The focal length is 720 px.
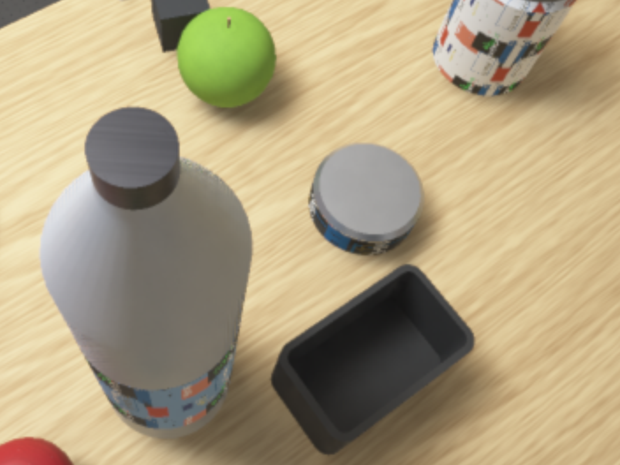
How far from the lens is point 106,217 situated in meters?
0.241

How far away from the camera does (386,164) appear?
559 millimetres

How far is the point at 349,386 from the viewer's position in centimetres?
51.7

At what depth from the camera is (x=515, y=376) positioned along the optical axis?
1.777 feet

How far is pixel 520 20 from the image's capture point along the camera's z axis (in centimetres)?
55.0

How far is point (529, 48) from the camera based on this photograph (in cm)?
58.2

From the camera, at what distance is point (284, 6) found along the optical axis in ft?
2.153

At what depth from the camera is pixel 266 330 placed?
52.8cm
